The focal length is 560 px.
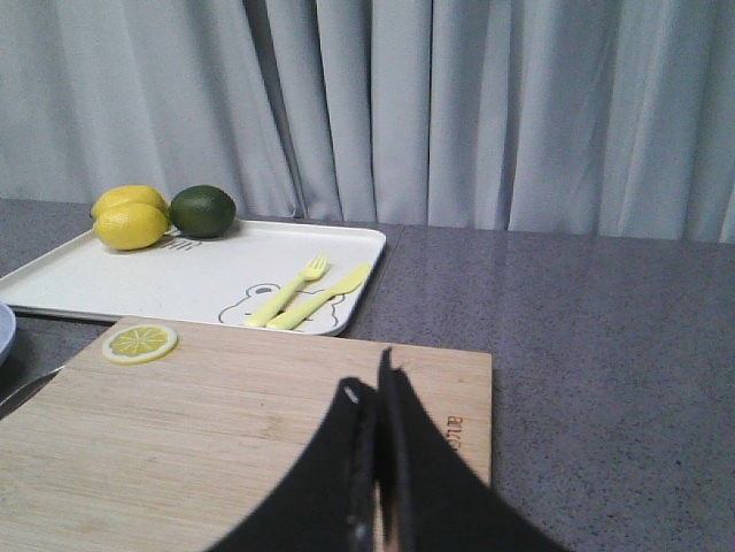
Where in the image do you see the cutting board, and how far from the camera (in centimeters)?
[229,424], 38.0 centimeters

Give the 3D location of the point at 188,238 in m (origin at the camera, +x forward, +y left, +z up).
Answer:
(0.726, 0.224, 0.031)

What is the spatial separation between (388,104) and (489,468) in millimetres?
501

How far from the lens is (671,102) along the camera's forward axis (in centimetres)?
64.8

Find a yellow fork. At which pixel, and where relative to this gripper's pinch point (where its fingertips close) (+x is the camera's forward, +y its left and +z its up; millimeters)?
(287, 294), offset (445, 79, 0)

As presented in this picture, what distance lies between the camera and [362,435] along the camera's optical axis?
89 mm

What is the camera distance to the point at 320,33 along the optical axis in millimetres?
705

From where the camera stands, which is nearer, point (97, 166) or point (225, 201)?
point (225, 201)

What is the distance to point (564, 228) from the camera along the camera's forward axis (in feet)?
2.45

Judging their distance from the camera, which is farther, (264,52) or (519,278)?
(264,52)

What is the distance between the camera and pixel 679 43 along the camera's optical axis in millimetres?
618

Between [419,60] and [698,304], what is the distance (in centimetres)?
40.8

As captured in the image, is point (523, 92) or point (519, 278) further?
point (523, 92)

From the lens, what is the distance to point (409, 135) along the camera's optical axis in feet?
2.40

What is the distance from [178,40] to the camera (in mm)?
742

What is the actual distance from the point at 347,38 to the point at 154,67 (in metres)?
0.27

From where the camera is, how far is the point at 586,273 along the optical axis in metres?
0.64

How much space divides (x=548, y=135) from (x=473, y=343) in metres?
0.32

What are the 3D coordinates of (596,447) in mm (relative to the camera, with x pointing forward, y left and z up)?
(380, -155, -123)
